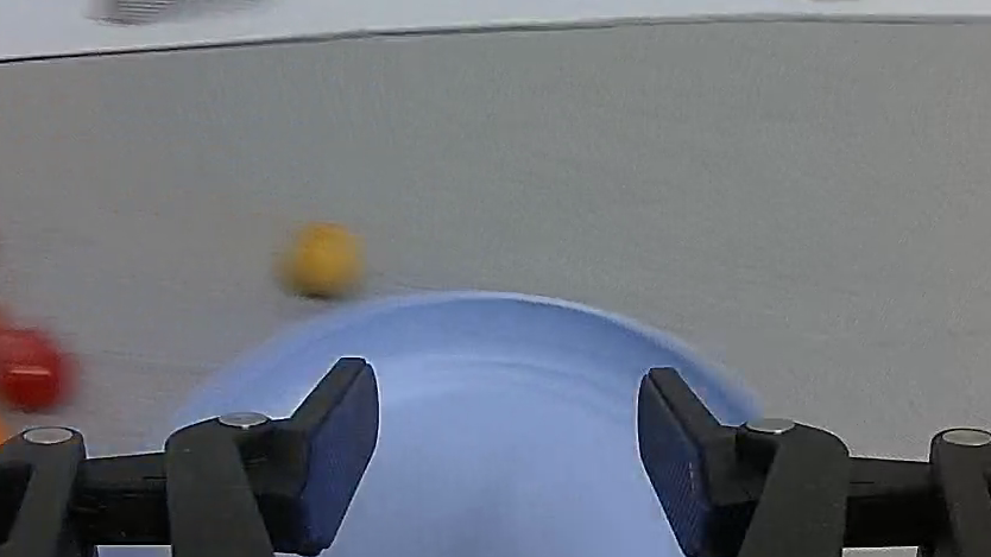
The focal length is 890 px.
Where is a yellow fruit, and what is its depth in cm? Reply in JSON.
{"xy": [328, 257], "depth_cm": 32.4}
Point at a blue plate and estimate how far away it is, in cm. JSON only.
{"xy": [506, 502], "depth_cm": 25.6}
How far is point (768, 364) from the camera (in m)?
0.30
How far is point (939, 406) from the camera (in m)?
0.28
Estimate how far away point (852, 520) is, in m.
0.09
